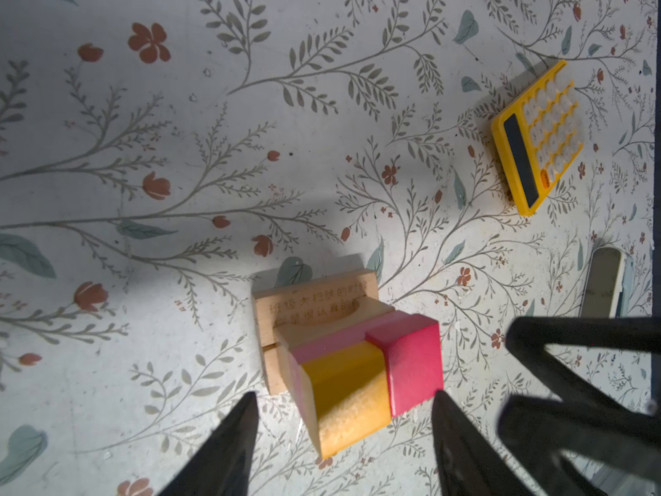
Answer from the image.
sensor-to-point (232, 379) distance	15.7 cm.
point (232, 379) → point (34, 358) length	8.2 cm.
point (34, 358) camera depth	12.3 cm.
distance camera to point (272, 442)	16.9 cm.
depth order point (274, 408) vs point (133, 29) - farther	Point (274, 408).
